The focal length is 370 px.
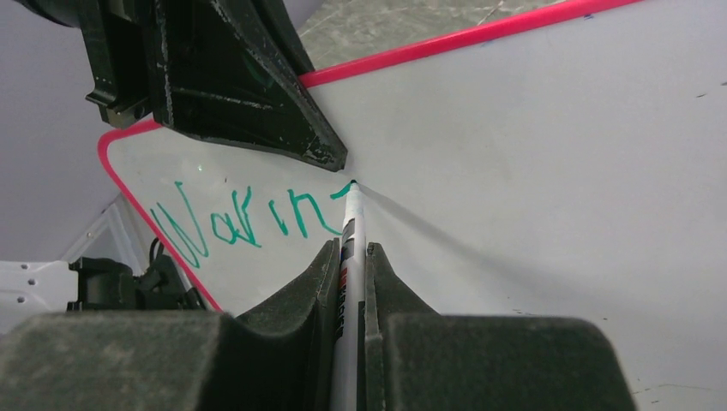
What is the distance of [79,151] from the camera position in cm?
57.8

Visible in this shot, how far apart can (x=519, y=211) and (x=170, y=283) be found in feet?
1.644

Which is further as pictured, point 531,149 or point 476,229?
point 476,229

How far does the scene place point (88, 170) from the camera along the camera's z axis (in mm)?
604

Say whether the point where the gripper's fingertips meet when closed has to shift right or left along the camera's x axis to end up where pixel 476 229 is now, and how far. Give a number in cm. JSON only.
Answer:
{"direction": "right", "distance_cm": 6.0}

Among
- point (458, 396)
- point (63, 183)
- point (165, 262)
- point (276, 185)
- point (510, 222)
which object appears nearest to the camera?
point (458, 396)

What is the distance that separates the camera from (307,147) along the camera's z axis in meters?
0.179

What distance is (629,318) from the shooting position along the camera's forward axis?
0.202 m

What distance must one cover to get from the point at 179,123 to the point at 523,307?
20.7 centimetres

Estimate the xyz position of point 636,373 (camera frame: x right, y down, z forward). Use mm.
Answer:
(161, 103, 223)

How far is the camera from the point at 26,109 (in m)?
0.507

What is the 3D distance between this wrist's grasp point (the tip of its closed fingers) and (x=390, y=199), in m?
0.052

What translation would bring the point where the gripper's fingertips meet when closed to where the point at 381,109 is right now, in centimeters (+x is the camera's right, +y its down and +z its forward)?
(1.1, -6.1, 1.6)

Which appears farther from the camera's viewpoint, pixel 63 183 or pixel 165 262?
pixel 63 183

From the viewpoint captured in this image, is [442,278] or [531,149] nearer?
[531,149]

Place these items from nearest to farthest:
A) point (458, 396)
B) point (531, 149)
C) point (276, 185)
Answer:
1. point (458, 396)
2. point (531, 149)
3. point (276, 185)

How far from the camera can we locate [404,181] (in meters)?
0.185

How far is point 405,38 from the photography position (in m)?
0.527

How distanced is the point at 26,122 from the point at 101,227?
20.0cm

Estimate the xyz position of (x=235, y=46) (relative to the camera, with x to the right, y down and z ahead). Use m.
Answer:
(-0.055, -0.064, 0.151)

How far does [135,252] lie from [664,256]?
2.154ft

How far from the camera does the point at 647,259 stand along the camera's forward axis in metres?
0.175

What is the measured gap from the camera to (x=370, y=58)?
6.02 inches

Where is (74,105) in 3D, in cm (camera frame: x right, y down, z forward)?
(-43.3, -14.4, 53.7)

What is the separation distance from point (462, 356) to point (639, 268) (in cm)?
19.2

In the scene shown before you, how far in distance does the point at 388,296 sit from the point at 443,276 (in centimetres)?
13.3

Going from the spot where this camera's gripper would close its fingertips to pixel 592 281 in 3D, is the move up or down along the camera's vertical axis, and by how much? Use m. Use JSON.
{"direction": "down", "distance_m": 0.021}
